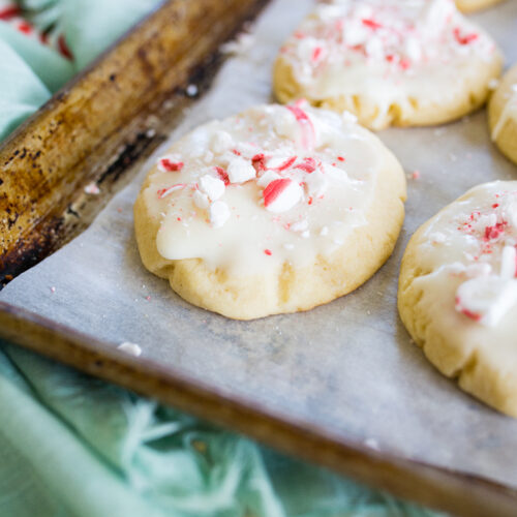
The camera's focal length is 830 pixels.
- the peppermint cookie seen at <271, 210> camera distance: 19 centimetres.
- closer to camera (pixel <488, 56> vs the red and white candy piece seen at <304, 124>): The red and white candy piece seen at <304, 124>.
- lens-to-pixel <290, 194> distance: 19 centimetres.
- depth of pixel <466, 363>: 17 centimetres.
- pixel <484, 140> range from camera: 23 centimetres.
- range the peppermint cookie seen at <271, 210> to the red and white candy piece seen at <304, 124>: 3 centimetres.
